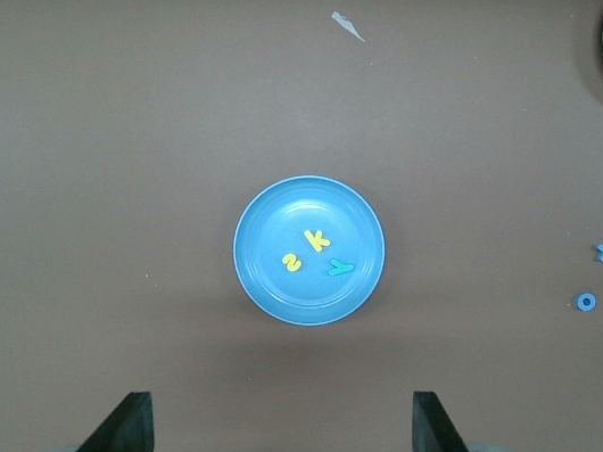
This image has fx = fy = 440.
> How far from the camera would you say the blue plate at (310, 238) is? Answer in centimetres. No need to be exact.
Around 59 cm.
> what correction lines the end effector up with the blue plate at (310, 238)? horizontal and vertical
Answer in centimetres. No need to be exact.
Just 1 cm right and 2 cm up.
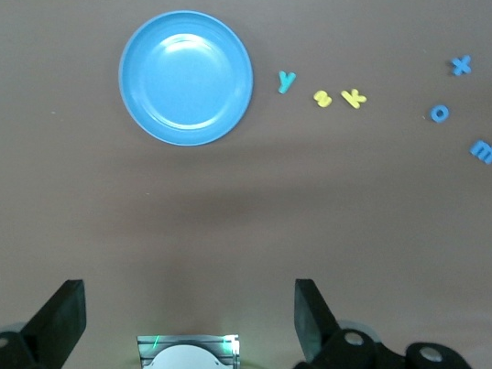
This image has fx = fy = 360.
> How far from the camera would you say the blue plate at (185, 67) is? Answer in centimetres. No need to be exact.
Around 54 cm.
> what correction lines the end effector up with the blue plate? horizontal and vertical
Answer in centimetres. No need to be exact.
Just 3 cm left and 16 cm up.
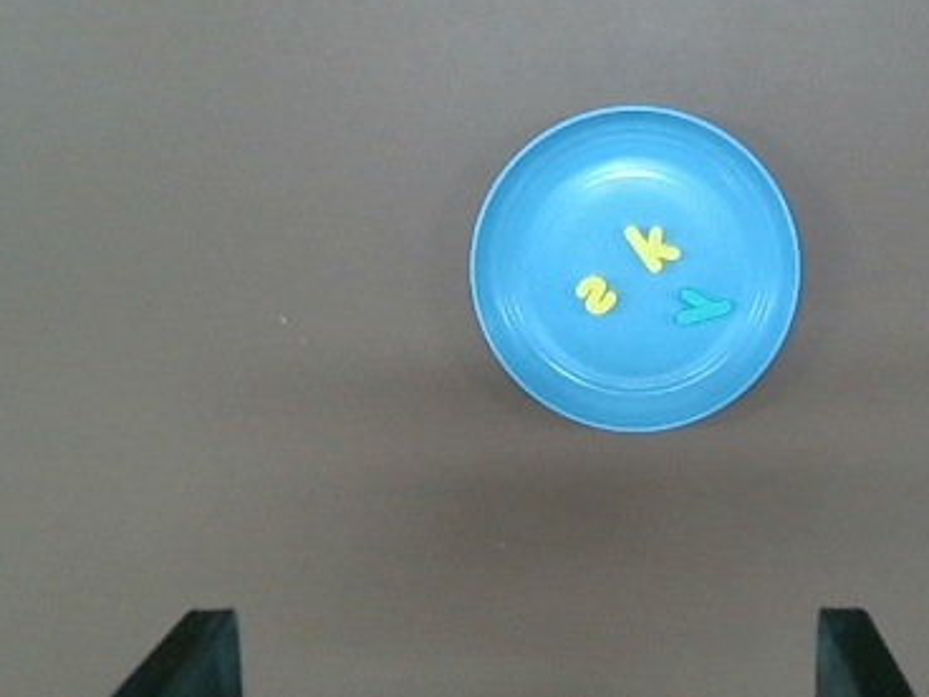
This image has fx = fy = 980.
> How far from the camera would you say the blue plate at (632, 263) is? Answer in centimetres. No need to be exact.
Around 60 cm.
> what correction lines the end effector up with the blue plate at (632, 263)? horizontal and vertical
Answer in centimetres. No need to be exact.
Just 3 cm right and 2 cm up.
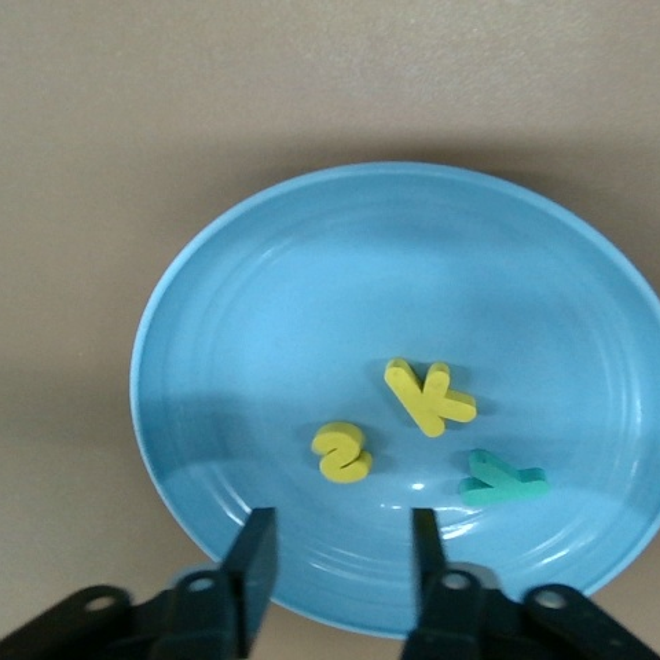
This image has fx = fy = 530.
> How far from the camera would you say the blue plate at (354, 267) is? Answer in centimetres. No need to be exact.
Around 18 cm.
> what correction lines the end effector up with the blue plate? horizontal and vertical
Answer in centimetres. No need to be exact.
Just 0 cm right and 8 cm up.
